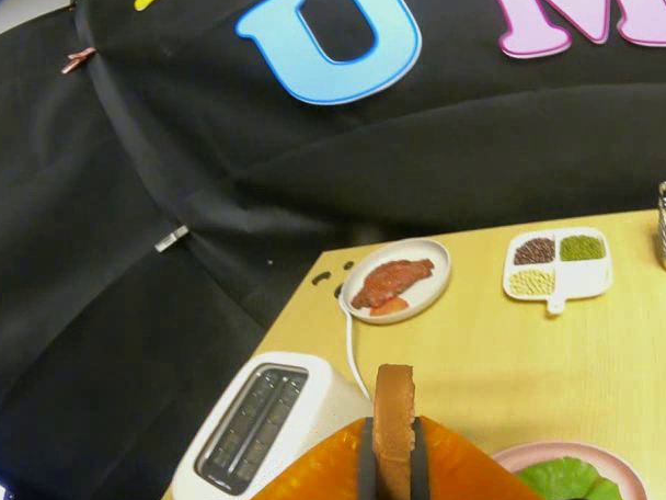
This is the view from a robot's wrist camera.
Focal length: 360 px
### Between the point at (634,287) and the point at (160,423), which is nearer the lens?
Should be the point at (634,287).

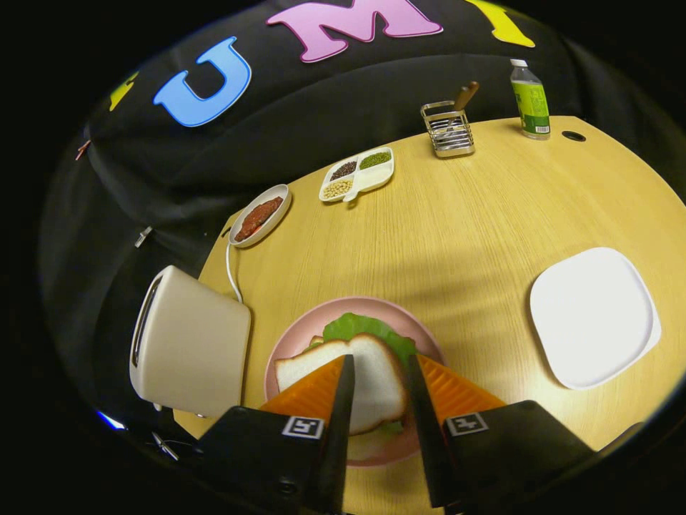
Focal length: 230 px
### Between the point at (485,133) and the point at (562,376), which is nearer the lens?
Should be the point at (562,376).

